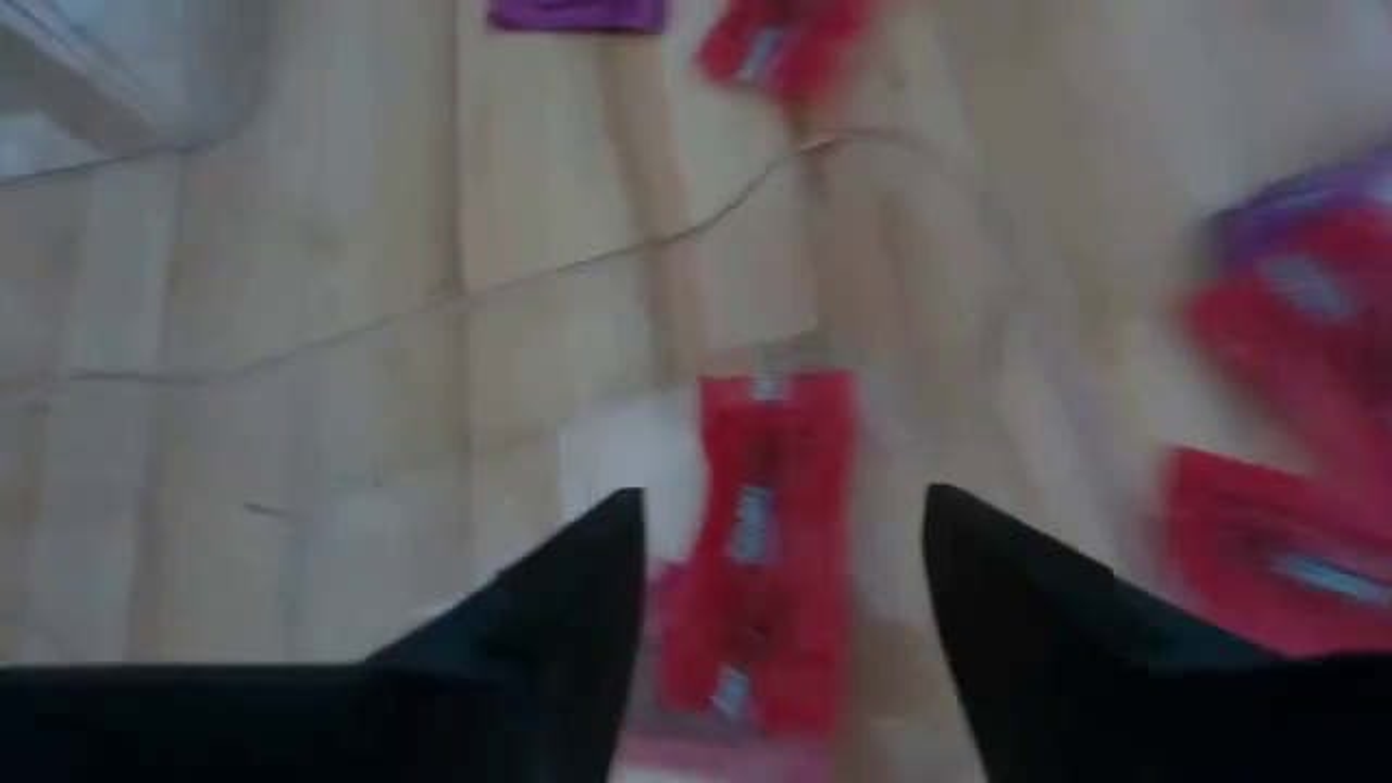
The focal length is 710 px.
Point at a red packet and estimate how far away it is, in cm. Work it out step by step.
Location: (755, 634)
Opposite edges: (747, 722), (784, 376)
Size in pixels = sqrt((784 - 747)**2 + (722 - 376)**2) = 348 px
Actual size ~ 11.3 cm
Distance from the camera = focal length * actual size / size in pixels = 710 * 11.3 / 348 = 23.1 cm
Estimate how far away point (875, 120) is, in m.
0.280
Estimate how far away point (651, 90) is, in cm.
30.1
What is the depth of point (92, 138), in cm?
34.6
